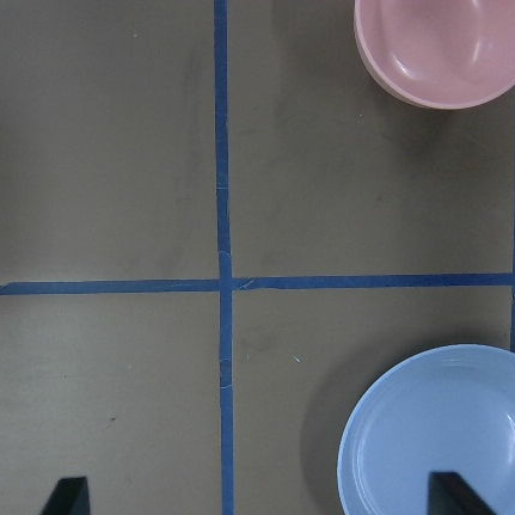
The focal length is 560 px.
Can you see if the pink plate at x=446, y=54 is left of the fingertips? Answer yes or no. no
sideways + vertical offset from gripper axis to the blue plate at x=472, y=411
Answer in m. 0.199 metres to the right, 0.075 metres down
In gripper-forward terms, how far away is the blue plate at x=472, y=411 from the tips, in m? 0.293 metres
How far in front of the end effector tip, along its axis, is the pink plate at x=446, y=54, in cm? 29.4 centimetres
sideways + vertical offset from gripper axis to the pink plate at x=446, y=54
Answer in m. 0.166 metres to the right, 0.210 metres up
